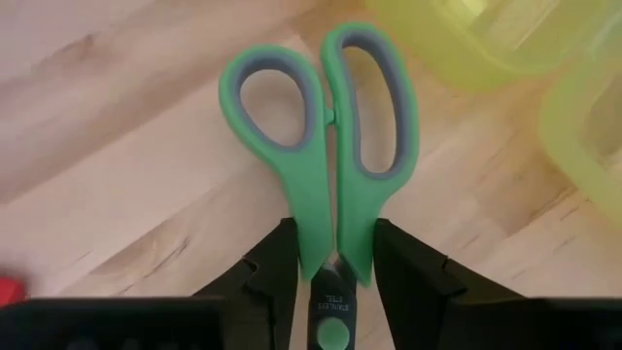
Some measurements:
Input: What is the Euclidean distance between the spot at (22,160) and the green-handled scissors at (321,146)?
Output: roughly 127 mm
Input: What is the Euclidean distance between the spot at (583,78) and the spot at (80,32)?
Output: roughly 245 mm
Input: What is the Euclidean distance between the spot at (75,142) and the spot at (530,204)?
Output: roughly 206 mm
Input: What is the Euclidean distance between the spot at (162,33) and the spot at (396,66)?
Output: roughly 107 mm
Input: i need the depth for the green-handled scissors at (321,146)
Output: roughly 113 mm
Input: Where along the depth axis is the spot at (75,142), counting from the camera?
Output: roughly 135 mm
